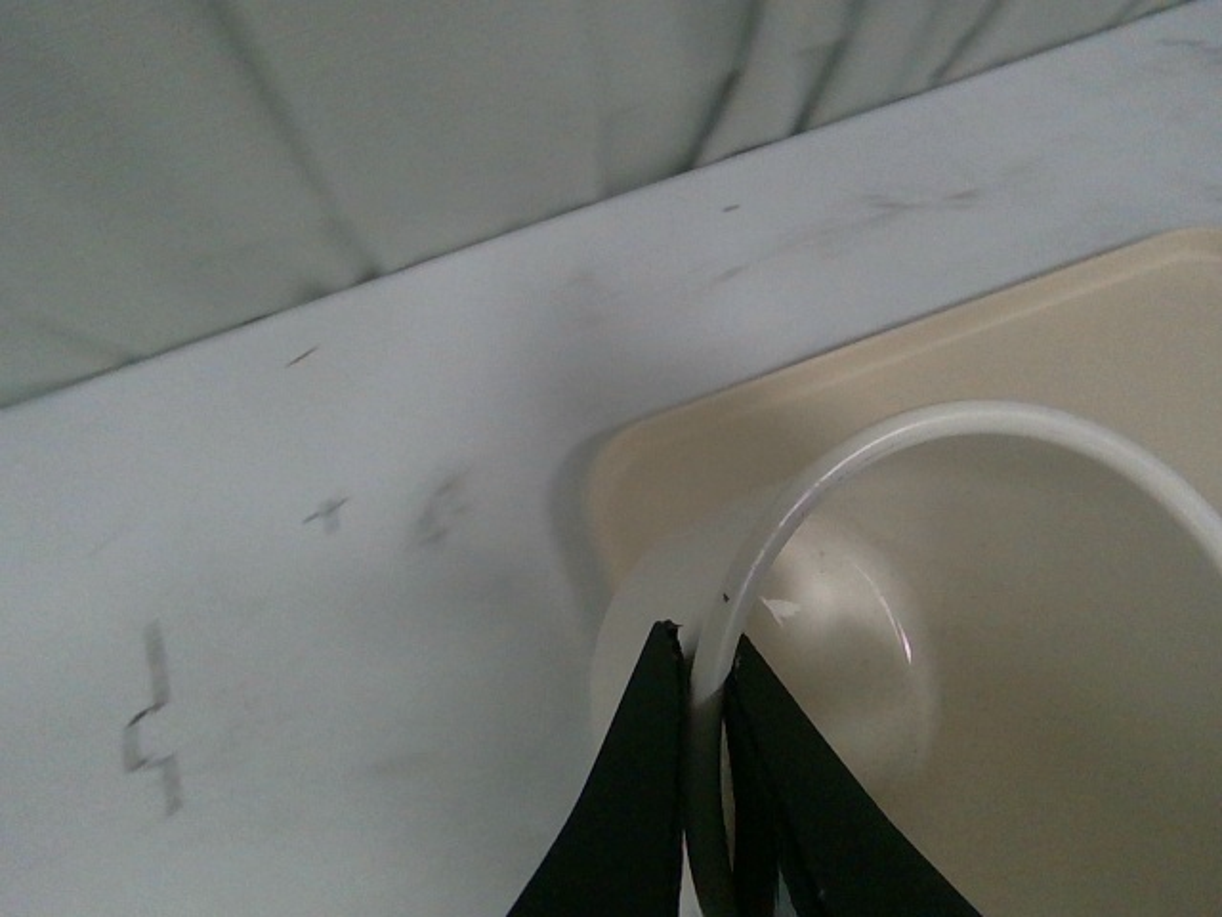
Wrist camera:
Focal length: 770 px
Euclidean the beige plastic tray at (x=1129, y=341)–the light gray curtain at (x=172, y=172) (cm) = 36
